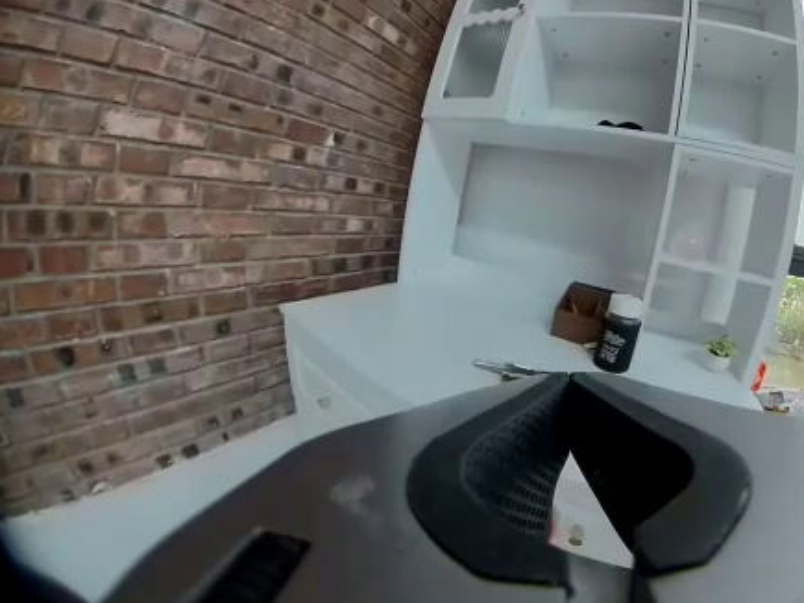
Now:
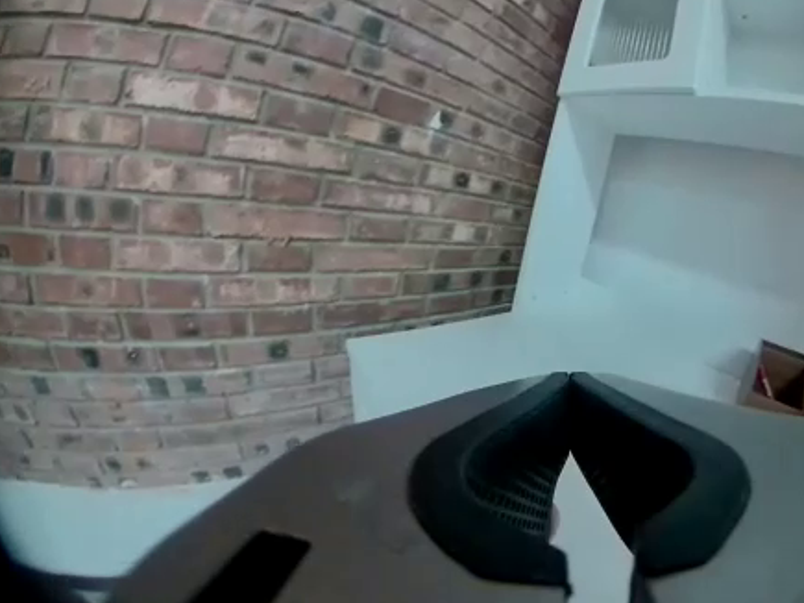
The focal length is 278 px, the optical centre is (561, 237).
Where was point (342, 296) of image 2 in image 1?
[268, 279]
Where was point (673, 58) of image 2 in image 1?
[496, 97]
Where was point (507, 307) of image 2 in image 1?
[394, 281]
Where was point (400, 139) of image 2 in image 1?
[305, 156]
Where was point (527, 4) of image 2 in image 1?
[400, 42]
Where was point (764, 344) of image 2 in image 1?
[573, 284]
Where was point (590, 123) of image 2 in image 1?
[447, 137]
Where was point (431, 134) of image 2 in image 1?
[327, 150]
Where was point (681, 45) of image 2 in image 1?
[502, 87]
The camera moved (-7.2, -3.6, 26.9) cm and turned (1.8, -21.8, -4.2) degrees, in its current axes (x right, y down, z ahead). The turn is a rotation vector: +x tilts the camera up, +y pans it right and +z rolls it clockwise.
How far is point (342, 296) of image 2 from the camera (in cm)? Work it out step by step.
Match in image 1: (268, 279)
Lens distortion: too large to triangulate
Depth: about 43.8 cm
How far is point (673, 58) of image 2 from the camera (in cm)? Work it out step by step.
Match in image 1: (496, 97)
Lens distortion: too large to triangulate
Depth: about 40.3 cm
